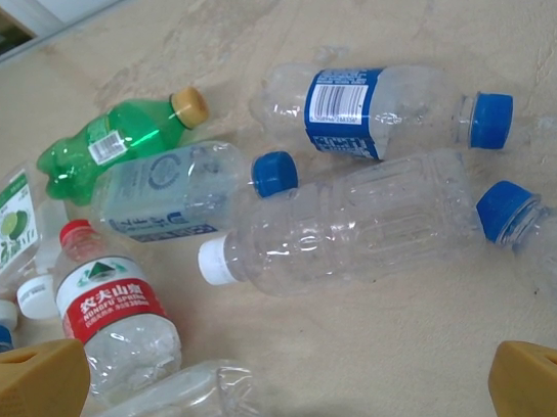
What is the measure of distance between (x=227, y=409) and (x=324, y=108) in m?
0.176

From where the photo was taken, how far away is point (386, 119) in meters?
0.227

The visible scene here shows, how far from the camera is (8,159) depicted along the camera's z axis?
510 mm

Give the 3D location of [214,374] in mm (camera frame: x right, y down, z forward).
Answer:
(-34, 87, 210)

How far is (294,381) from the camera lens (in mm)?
245

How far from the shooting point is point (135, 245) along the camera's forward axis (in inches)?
13.68

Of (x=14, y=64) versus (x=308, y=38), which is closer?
(x=308, y=38)

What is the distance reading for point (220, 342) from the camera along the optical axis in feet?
0.914

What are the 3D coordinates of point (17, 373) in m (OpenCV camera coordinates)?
(-0.048, 0.031, 0.075)

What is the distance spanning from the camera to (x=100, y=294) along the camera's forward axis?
0.256 metres

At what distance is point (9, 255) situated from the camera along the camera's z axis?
35.6 cm

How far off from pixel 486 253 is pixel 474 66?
12.9cm

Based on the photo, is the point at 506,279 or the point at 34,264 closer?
the point at 506,279

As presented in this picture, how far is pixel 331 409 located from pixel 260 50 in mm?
300

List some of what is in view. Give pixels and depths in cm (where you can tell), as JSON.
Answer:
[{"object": "clear bottle", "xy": [358, 222]}, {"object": "red-labelled bottle", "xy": [115, 314], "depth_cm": 24.3}, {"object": "green bottle", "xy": [115, 144], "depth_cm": 32.7}, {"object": "blue-labelled bottle", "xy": [389, 110], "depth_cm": 22.6}]

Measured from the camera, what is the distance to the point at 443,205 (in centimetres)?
18.6

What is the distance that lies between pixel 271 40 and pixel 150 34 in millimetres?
179

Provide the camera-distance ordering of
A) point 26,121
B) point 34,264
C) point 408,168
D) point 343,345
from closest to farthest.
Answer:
point 408,168 < point 343,345 < point 34,264 < point 26,121
